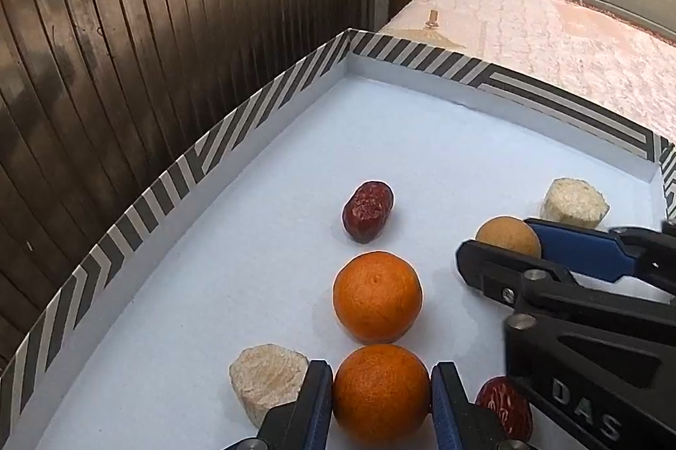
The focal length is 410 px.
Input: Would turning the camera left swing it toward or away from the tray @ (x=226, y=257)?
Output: toward
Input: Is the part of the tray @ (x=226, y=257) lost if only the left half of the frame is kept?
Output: no
